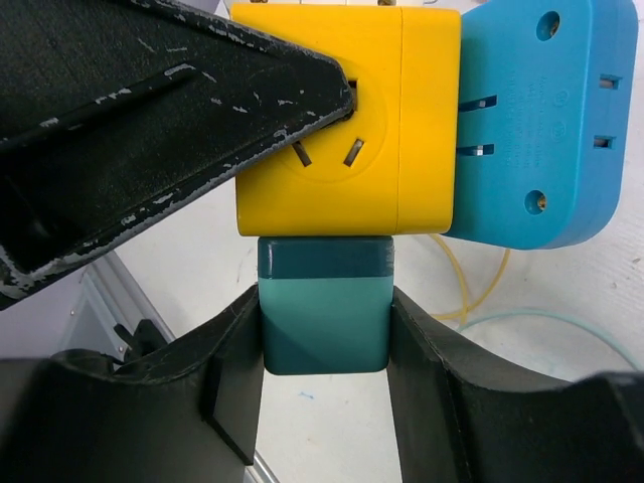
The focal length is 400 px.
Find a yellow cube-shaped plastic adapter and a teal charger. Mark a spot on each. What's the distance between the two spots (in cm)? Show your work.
Yellow cube-shaped plastic adapter: at (374, 173), depth ≈ 10.2 cm
Teal charger: at (325, 287), depth ≈ 11.8 cm
Difference across the image ≈ 3.3 cm
Depth difference = 11.8 − 10.2 = 1.6 cm
Distance = √(difference across the image² + depth difference²) = √(3.3² + 1.6²) = 3.7 cm
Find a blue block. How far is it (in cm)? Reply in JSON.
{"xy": [544, 96], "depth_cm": 8.5}
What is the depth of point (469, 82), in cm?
10.4
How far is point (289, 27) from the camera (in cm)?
9.4
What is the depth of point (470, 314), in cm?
27.8
